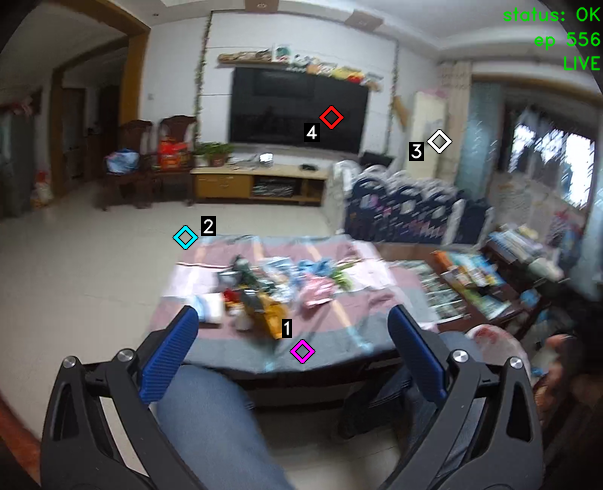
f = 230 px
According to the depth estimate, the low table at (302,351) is 0.44 m from the camera.
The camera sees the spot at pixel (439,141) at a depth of 2.27 m.
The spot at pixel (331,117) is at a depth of 2.50 m.
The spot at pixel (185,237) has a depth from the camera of 1.80 m.
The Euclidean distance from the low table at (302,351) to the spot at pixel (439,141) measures 2.99 m.
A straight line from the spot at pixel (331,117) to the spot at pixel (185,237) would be 2.13 m long.
